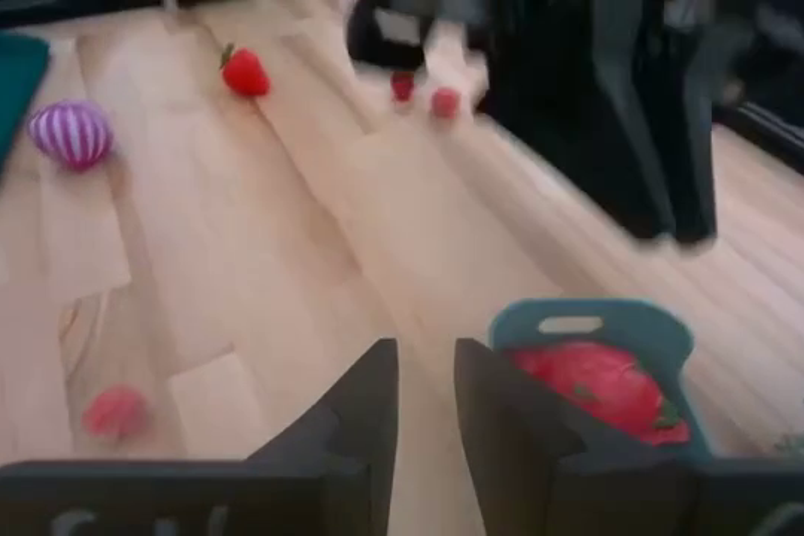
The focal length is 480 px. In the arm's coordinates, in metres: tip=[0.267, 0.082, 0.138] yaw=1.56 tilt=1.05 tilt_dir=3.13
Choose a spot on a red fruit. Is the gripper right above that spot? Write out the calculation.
Red fruit: at (599, 381)
Spot straight below the gripper: (408, 515)
Error right in the picture ≈ 0.089 m
Error up in the picture ≈ 0.047 m
Picture right, in the arm's axes = (cos(yaw), sin(yaw)) = (cos(1.56), sin(1.56)) = (0.011, 1.000)
Picture up, in the arm's axes = (-sin(yaw), cos(yaw)) = (-1.000, 0.011)
Move = error right × picture right + error up × picture up = 0.089 × (0.011, 1.000) + 0.047 × (-1.000, 0.011) = (-0.046, 0.090) m
Target = tip + move = (0.267, 0.082) + (-0.046, 0.090) = (0.221, 0.172) m
Distance to move = √((-0.046)² + 0.090²) = 0.101 m
Lined up (within 0.02 m)? 0.101 ≥ 0.02, so no
